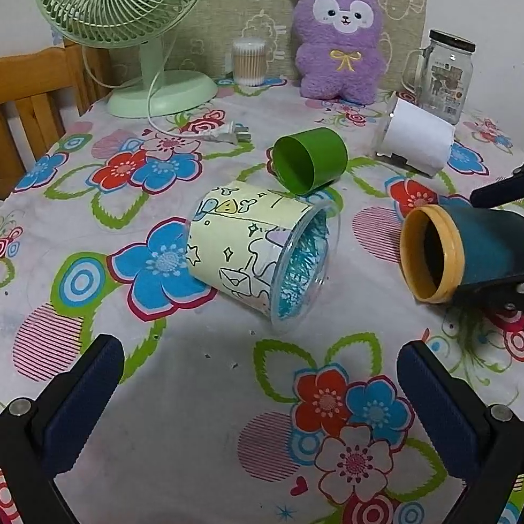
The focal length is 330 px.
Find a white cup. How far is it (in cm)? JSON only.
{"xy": [416, 135], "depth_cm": 28.7}
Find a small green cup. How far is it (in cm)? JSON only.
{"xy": [309, 159], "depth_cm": 28.1}
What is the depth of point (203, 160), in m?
0.326
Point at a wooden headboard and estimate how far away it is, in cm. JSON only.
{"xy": [4, 111], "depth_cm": 53.3}
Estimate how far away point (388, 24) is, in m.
0.444
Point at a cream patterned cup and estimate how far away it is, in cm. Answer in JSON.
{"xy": [256, 253], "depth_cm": 15.9}
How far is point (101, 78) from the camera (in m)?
0.484
